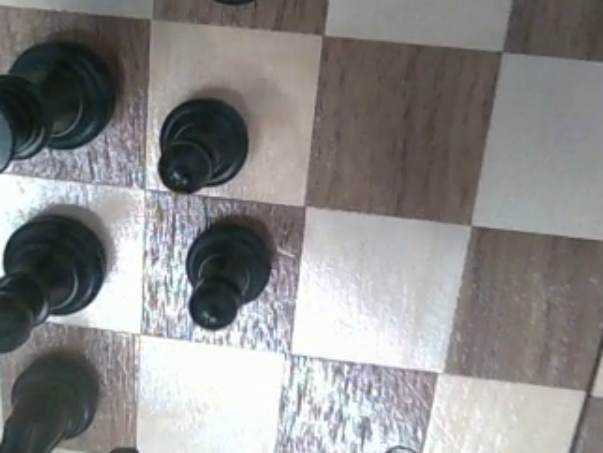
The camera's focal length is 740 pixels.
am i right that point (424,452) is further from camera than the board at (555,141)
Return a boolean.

true

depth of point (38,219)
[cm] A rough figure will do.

13 cm

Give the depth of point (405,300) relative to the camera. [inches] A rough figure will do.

5 in

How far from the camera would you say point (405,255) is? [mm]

137 mm

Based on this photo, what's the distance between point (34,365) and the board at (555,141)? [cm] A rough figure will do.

11 cm

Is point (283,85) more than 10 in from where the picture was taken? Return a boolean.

false

